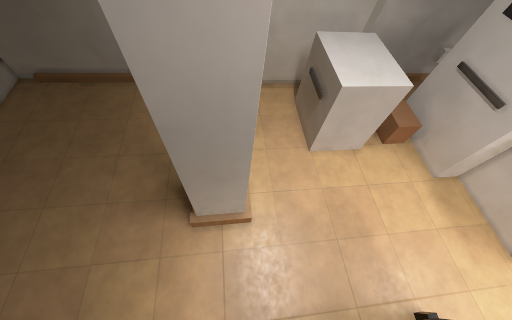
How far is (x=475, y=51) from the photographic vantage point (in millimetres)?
1724

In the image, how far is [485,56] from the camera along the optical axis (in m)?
1.661

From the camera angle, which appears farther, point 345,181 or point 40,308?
point 345,181

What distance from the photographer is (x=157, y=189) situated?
1.832 meters

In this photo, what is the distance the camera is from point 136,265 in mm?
1526

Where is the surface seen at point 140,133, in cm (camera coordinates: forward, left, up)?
(211.7, 112.0, 25.7)

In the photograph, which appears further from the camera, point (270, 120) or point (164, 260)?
point (270, 120)

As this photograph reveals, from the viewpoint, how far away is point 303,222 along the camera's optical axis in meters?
1.790

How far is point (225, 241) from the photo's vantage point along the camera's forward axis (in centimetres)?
166.0

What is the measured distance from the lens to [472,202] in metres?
2.028

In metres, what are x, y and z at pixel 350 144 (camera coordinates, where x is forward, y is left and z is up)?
(2.149, -0.930, 0.153)

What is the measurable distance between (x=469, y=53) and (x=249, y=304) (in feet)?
8.411

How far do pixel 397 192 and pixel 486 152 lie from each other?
2.354 feet

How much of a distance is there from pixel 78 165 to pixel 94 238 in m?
0.698

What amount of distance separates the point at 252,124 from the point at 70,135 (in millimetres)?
2108

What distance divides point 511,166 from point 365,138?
3.579 feet

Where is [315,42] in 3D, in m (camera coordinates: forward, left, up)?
(1.892, -0.515, 1.018)

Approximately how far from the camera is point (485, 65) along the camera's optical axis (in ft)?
5.458

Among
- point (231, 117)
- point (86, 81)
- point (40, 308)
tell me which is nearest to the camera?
point (231, 117)

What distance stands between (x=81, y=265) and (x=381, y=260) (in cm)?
217.3

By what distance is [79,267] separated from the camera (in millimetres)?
1490

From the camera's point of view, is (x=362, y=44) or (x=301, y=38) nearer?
(x=362, y=44)

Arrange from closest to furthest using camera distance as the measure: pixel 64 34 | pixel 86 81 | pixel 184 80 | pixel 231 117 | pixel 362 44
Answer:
pixel 184 80 < pixel 231 117 < pixel 362 44 < pixel 64 34 < pixel 86 81
